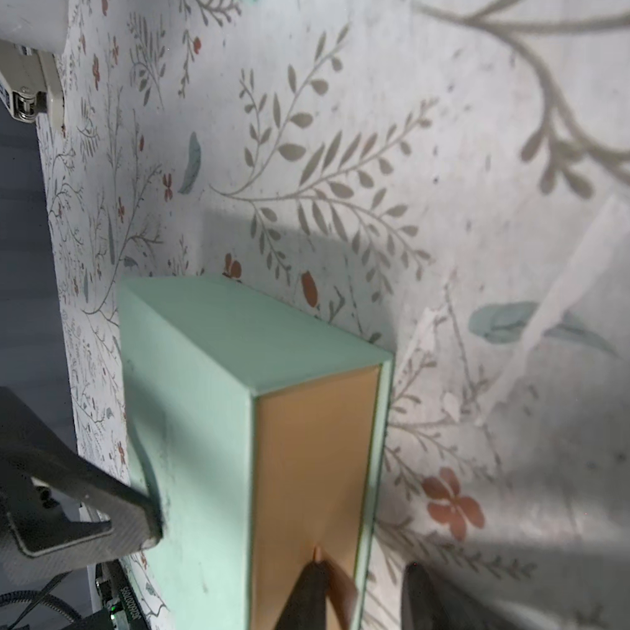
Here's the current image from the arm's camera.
Say whether the box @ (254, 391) is less than 3 centimetres from the pincer tips.
[1] Yes [2] No
2
